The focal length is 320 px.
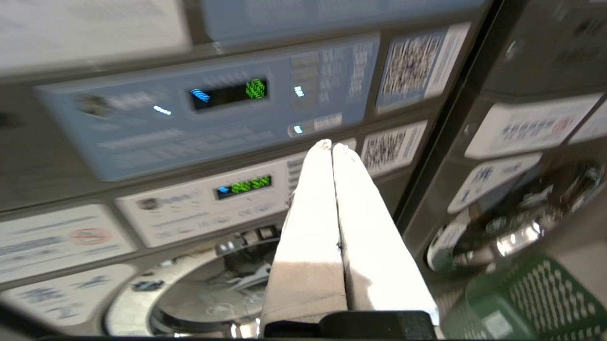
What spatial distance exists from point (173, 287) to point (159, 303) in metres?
0.054

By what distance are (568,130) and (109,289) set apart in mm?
754

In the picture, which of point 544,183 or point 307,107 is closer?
point 307,107

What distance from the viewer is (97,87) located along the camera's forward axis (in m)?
0.228

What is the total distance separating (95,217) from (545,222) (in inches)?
42.74

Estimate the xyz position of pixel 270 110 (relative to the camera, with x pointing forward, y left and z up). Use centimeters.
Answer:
(30.4, 3.2, 5.6)

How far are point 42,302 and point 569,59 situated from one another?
736 millimetres

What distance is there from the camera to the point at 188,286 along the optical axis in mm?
507

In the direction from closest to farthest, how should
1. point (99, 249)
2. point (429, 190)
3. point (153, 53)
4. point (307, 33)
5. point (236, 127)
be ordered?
point (153, 53)
point (307, 33)
point (236, 127)
point (99, 249)
point (429, 190)

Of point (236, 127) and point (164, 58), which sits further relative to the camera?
point (236, 127)

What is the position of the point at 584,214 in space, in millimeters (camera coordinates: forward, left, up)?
(1053, -931, -147)

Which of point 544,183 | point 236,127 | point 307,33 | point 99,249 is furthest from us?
point 544,183

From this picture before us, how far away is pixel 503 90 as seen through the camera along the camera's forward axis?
1.427ft

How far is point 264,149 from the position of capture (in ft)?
1.111

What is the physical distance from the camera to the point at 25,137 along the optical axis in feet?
0.771

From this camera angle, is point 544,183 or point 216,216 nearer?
point 216,216

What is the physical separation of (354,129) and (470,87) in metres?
0.204

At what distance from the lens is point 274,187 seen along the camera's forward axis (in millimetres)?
393

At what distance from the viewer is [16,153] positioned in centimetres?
24.2

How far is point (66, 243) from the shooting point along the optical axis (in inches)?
13.05

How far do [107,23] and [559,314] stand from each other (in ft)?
3.886

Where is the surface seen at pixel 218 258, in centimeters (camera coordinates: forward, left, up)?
(47.8, 12.9, -13.2)

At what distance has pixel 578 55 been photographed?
0.407 metres
